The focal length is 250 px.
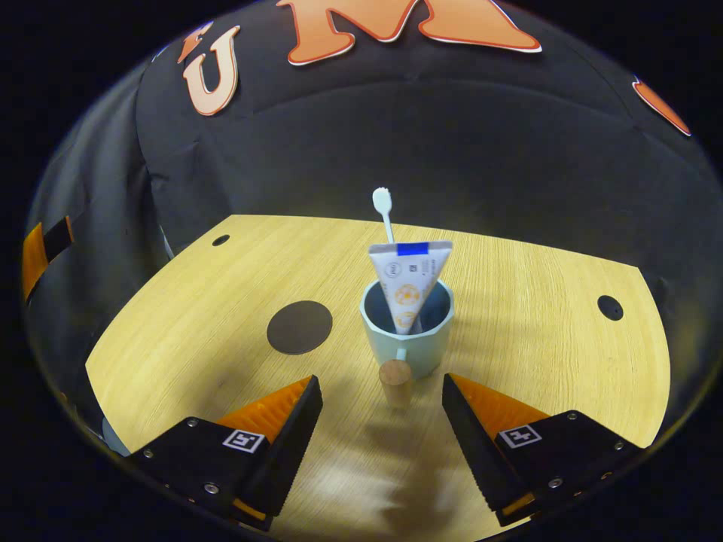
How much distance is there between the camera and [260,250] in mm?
492

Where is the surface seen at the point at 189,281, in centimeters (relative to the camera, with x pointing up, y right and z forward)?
(-2.3, -40.3, 45.8)

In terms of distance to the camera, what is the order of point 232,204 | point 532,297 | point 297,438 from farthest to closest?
1. point 232,204
2. point 532,297
3. point 297,438

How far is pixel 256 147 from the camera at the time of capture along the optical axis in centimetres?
42.7

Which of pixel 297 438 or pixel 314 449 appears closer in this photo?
pixel 297 438

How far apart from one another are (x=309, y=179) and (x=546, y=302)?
48.6 centimetres

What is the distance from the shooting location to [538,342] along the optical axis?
0.22 meters

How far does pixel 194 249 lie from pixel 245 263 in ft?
0.94

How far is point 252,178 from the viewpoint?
20.40 inches

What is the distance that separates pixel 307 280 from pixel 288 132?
315 mm

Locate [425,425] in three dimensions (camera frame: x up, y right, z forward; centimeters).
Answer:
(-16.7, 5.8, 18.0)

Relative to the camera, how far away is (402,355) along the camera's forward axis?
169 mm

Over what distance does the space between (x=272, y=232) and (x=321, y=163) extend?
23.3cm

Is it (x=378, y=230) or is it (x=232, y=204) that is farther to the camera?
(x=232, y=204)

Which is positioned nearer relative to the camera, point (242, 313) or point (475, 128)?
point (475, 128)

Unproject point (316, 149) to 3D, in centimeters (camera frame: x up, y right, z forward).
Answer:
(25.0, -8.4, 38.2)

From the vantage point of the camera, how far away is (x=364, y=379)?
0.771 ft

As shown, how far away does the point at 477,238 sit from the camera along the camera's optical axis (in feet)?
1.28

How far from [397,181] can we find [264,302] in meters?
0.31

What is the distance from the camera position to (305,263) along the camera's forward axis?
1.386ft

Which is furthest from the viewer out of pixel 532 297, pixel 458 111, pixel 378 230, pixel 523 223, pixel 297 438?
pixel 378 230

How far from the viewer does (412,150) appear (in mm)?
315

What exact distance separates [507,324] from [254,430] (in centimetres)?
28.5
